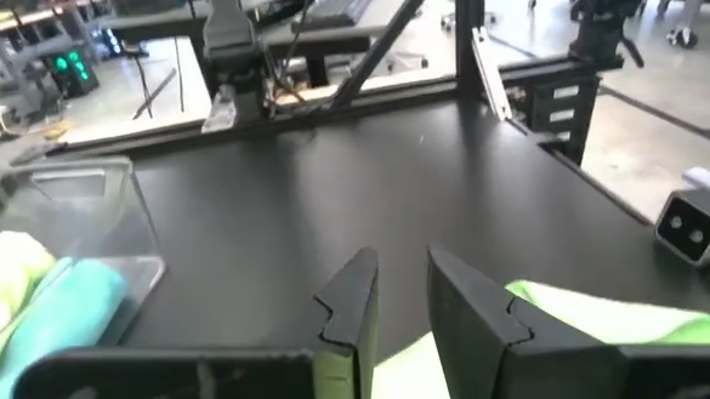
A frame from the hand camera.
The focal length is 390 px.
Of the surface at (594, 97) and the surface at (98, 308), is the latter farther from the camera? No.
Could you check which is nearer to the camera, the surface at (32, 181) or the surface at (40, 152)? The surface at (32, 181).
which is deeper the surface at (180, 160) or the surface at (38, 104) The surface at (38, 104).
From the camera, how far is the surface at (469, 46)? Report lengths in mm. 634 mm.
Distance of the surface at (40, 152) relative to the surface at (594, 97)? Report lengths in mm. 976 mm.
